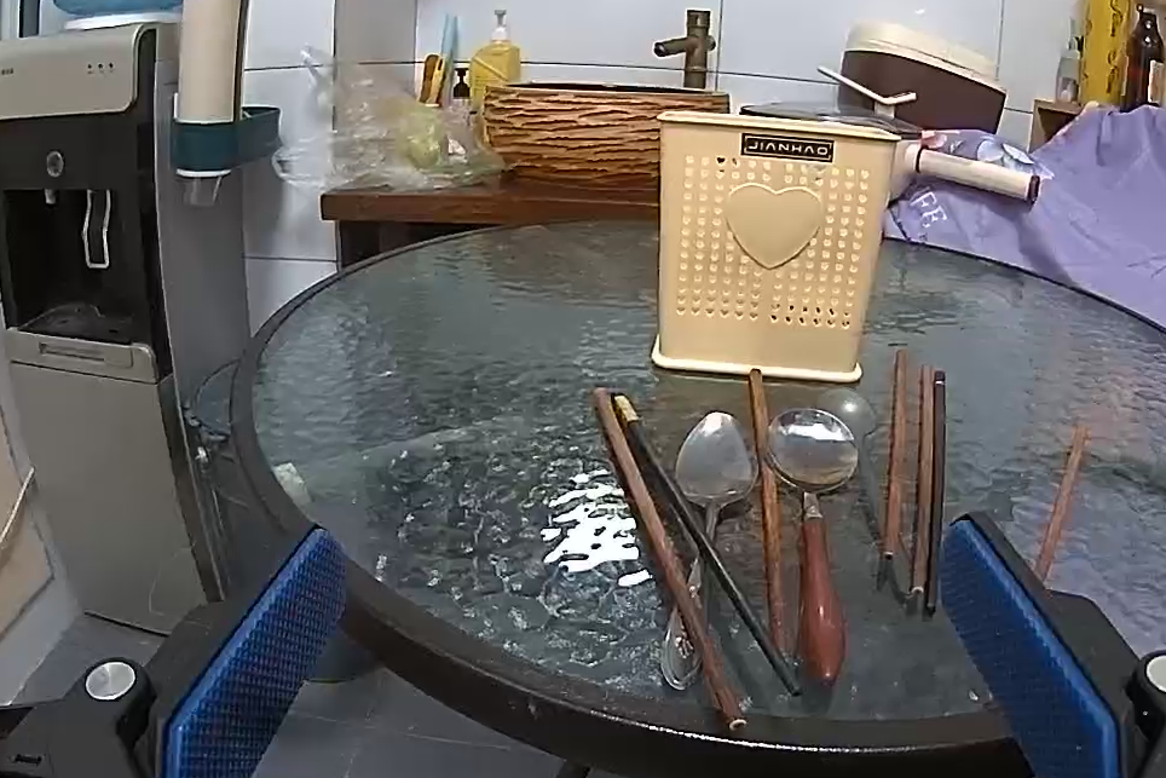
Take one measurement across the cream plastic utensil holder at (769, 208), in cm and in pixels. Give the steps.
True size ~ 13.1 cm
Edge pixels: (661, 239), (877, 255)
Size in the image = sqrt((877 - 661)**2 + (255 - 239)**2) = 217 px
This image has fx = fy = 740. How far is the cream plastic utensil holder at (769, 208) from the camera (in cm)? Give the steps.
Depth = focal length * true size / size in the image = 740 * 13.1 / 217 = 44.7 cm
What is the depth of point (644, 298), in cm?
60.8
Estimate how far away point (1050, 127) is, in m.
1.367
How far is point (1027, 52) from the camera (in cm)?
136.4
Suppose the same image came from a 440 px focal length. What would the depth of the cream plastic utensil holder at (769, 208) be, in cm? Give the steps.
Depth = focal length * true size / size in the image = 440 * 13.1 / 217 = 26.6 cm
